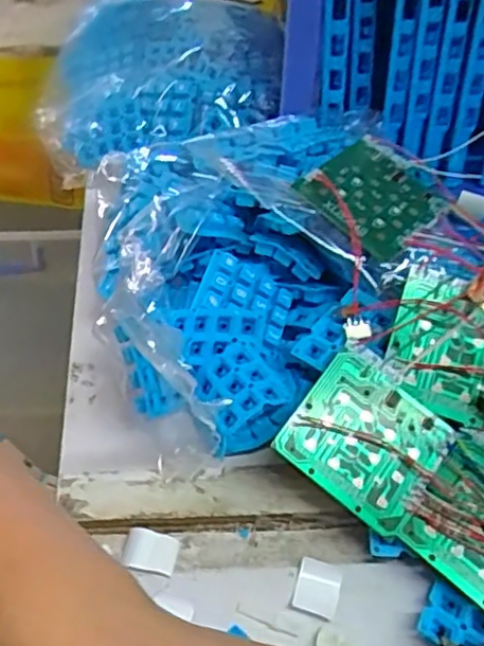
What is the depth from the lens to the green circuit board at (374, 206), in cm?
40.0
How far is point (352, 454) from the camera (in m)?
0.34
